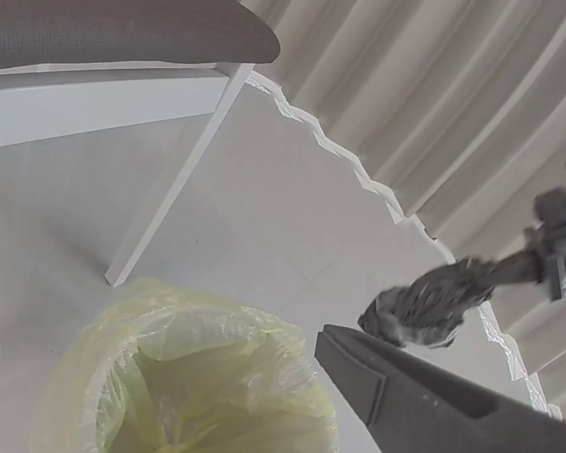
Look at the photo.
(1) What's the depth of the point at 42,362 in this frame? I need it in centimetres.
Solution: 38.5 centimetres
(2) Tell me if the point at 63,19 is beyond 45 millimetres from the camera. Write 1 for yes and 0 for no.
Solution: 1
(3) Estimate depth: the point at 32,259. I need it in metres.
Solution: 0.452 metres
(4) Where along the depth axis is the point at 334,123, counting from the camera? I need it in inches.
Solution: 56.0 inches
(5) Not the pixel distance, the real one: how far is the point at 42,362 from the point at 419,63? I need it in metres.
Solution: 1.431 metres
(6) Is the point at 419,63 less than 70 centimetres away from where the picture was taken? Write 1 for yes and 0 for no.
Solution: 0
